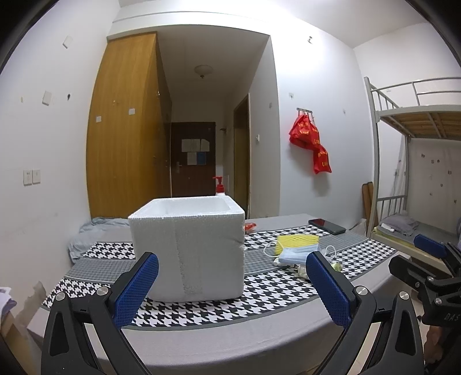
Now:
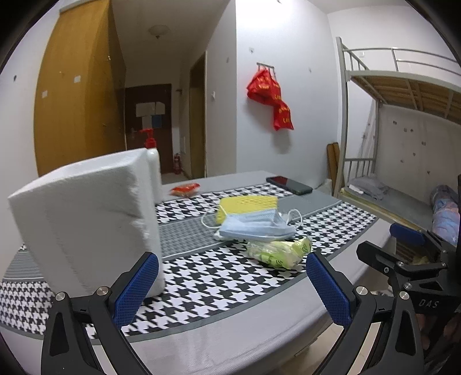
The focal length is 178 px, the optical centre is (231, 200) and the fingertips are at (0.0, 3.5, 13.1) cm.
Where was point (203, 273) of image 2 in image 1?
[267, 285]
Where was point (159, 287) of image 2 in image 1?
[240, 292]
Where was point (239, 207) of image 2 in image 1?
[291, 243]
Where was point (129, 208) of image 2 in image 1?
[239, 237]
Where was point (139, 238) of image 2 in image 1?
[240, 257]
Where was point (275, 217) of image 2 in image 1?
[317, 250]
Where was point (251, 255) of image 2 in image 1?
[300, 275]
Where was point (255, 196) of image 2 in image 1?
[302, 235]
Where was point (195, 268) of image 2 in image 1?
[261, 282]
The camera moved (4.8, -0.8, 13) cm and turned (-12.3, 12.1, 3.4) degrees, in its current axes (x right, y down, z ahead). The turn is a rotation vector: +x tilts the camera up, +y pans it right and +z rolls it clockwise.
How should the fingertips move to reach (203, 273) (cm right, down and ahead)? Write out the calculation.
Same point in image 1: (267, 285)
Lens distortion: too large to triangulate
Depth ≈ 23.2 cm
Right of the camera ≈ -4.0 cm
Down from the camera ≈ 10.2 cm
Offset = (right, down, depth) − fingertips = (-4.0, 10.2, 23.2) − (0.0, 3.5, 13.1) = (-4.0, 6.7, 10.1) cm
Between the fingers? no
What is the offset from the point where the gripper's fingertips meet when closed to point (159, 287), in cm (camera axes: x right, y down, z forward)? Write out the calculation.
Same point in image 1: (240, 292)
Lens distortion: too large to triangulate
Depth ≈ 18.7 cm
Right of the camera ≈ -8.9 cm
Down from the camera ≈ 10.6 cm
Offset = (right, down, depth) − fingertips = (-8.9, 10.6, 18.7) − (0.0, 3.5, 13.1) = (-8.9, 7.1, 5.6) cm
Between the fingers? no
